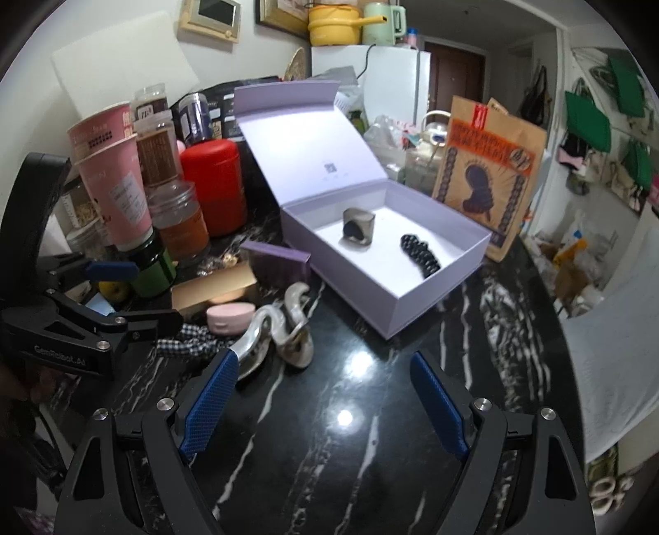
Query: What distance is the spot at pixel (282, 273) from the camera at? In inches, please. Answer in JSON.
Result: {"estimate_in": 11.5}
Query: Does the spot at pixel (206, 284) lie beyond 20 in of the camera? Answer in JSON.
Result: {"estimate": false}
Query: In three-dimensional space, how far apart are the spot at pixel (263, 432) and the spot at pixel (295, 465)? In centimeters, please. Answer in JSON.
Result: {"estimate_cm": 4.0}
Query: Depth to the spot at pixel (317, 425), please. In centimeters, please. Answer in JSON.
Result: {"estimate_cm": 18.9}
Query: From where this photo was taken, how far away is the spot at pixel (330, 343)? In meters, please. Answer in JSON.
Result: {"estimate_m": 0.252}
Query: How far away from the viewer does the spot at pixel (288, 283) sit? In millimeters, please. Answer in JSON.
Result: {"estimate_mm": 300}
